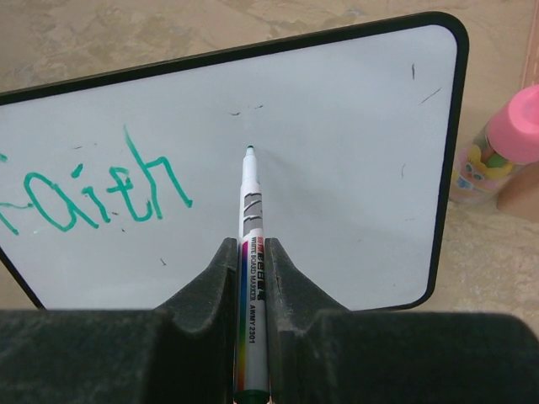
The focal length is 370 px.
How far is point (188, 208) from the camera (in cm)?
22.1
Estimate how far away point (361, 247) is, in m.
0.243
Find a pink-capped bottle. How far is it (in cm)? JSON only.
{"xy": [536, 124], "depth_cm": 21.6}
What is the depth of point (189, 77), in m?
0.178
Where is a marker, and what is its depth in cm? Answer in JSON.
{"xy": [250, 355], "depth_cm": 9.7}
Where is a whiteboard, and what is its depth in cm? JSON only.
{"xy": [92, 172], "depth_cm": 20.5}
